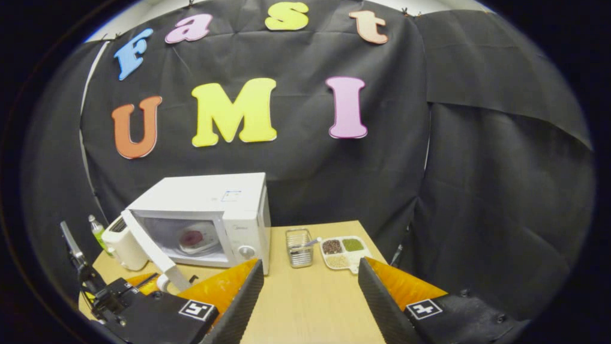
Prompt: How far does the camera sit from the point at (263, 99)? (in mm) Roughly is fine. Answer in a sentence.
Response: From the viewpoint of this photo, the point at (263, 99) is 667 millimetres away.

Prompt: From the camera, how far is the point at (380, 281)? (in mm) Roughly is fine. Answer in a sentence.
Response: Along the camera's viewing axis, the point at (380, 281) is 91 millimetres out.

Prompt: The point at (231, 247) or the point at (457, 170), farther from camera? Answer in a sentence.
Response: In this photo, of the point at (231, 247) and the point at (457, 170), the more distant one is the point at (457, 170).

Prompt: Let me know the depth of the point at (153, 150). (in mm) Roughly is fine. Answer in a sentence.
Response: The point at (153, 150) is at a depth of 602 millimetres.

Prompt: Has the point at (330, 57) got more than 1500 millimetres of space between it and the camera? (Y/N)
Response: N.

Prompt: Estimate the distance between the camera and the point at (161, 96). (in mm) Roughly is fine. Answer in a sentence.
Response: The distance between the camera and the point at (161, 96) comes out to 538 millimetres.

